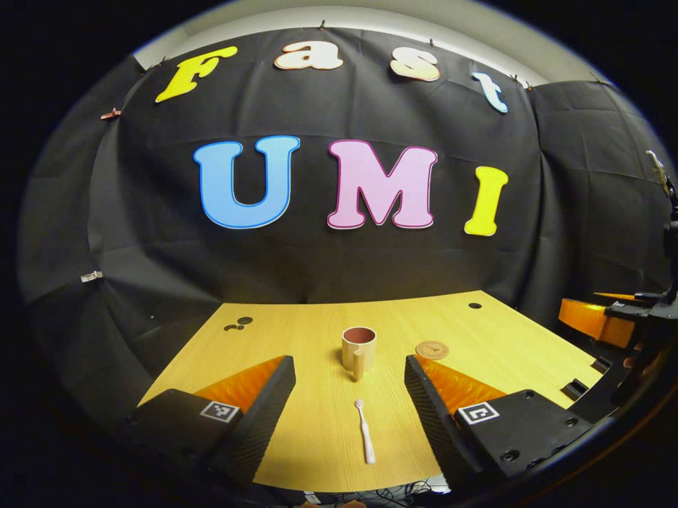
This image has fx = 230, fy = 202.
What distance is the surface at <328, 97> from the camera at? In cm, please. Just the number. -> 54.3
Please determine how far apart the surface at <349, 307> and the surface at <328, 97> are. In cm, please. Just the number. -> 80.9
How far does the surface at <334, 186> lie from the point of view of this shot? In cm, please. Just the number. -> 65.2
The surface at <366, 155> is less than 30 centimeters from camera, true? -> No
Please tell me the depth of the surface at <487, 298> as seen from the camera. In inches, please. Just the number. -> 31.3
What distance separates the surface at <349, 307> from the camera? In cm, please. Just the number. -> 77.4
